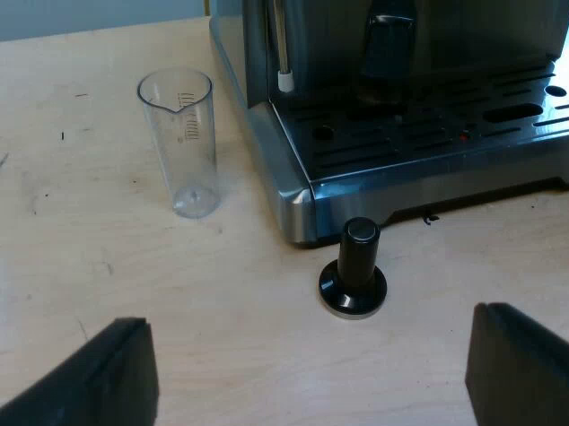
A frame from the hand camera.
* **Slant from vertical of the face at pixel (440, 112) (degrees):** 89°
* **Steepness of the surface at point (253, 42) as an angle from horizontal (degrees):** 88°
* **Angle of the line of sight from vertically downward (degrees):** 44°
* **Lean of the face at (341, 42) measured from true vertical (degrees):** 0°
